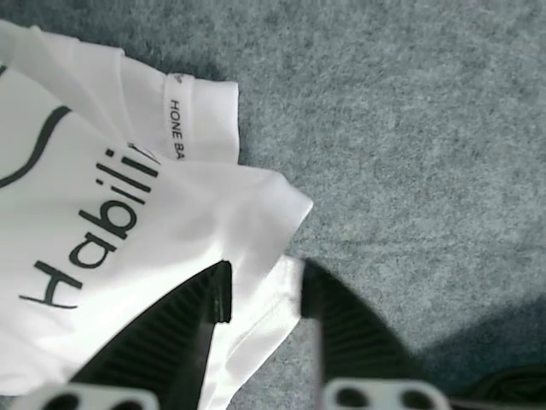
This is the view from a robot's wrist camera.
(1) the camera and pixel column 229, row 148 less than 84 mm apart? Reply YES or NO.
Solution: NO
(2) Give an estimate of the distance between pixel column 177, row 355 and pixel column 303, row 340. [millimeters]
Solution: around 121 mm
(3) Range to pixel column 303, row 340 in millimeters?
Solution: around 198 mm
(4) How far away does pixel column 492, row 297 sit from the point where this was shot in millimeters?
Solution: around 198 mm
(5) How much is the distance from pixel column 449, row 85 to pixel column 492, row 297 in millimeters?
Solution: around 109 mm
